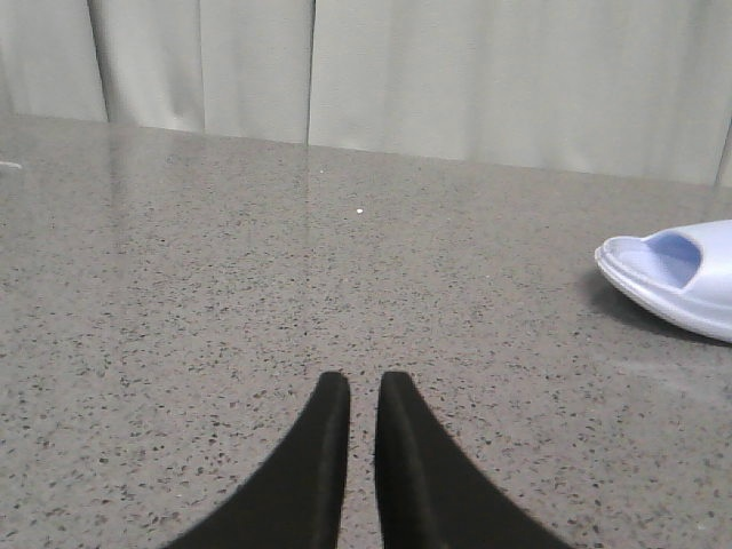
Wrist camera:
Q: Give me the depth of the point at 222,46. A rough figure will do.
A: 58 cm
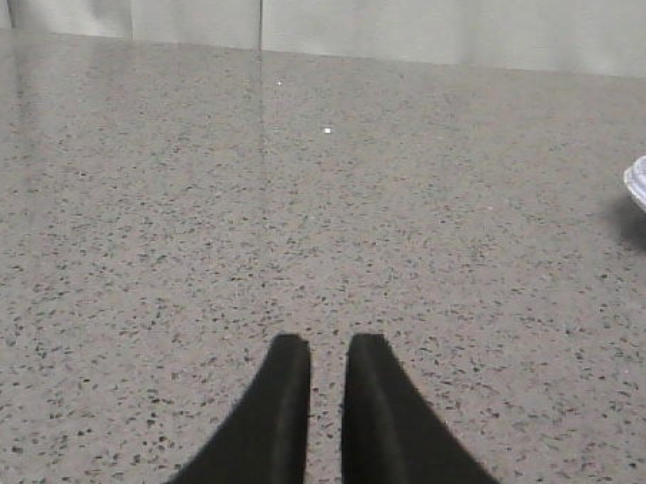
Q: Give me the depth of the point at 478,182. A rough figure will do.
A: 39 cm
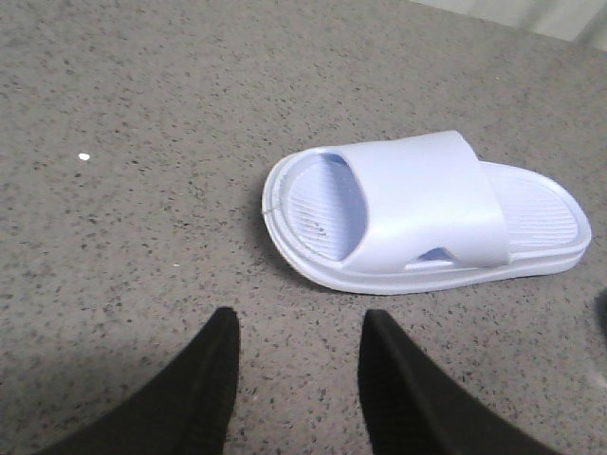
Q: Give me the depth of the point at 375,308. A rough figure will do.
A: 26 cm
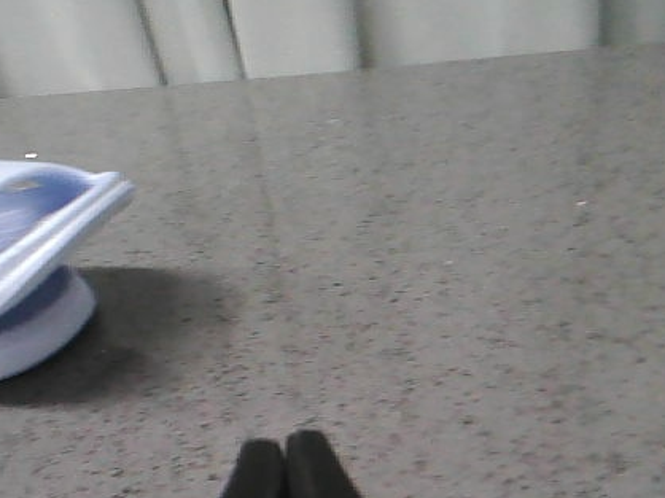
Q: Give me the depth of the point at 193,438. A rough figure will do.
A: 29 cm
